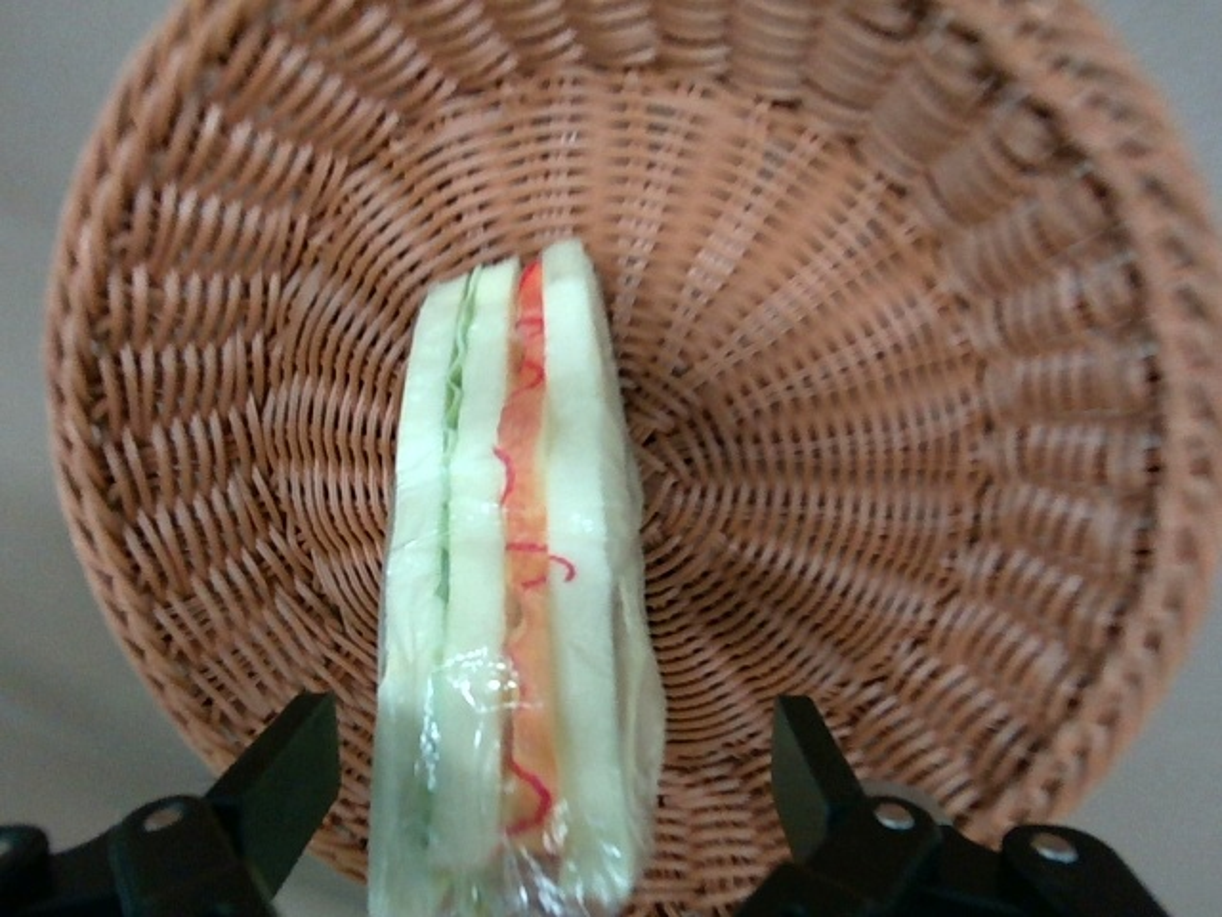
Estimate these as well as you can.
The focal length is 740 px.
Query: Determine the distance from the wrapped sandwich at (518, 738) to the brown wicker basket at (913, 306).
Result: My estimate is 147 mm.
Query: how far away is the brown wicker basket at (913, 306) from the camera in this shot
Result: Roughly 196 mm.
